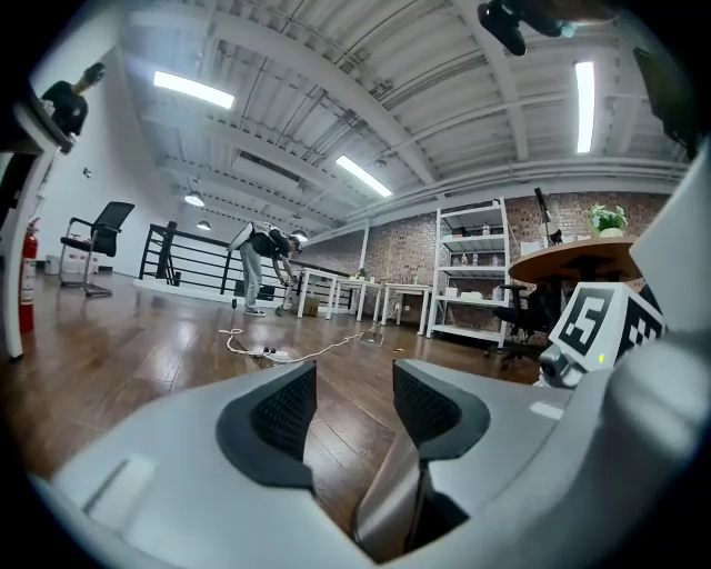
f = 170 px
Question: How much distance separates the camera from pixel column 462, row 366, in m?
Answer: Somewhere near 1.13 meters.

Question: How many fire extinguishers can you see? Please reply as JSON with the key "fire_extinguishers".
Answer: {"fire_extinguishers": 1}

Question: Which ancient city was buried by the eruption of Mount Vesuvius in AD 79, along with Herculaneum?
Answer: Pompeii

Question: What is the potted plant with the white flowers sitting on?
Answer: It is sitting on the round wooden table.

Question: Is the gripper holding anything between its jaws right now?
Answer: No, nothing.

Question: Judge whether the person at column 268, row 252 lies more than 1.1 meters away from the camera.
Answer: yes

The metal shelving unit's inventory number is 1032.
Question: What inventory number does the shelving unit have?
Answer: The shelving unit's inventory number is 1032.

